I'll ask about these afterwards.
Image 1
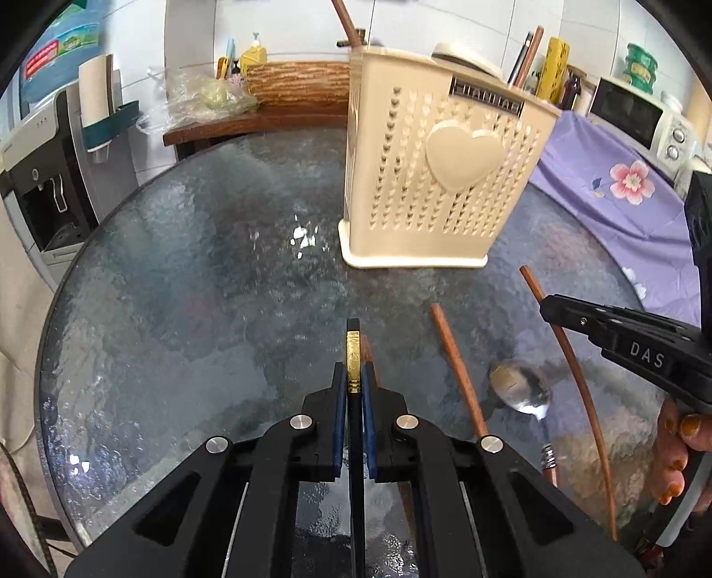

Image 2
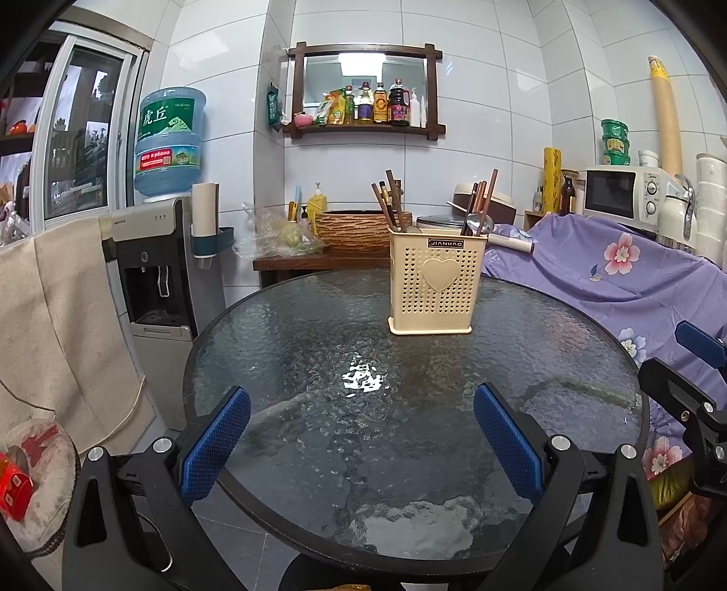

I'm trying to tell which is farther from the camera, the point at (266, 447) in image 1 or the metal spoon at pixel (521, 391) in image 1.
metal spoon at pixel (521, 391) in image 1
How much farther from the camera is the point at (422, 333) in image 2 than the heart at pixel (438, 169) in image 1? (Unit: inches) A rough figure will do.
11
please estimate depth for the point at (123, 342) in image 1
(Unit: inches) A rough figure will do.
6
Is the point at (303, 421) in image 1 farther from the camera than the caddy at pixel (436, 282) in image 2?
no
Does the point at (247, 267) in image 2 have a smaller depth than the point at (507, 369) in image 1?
no
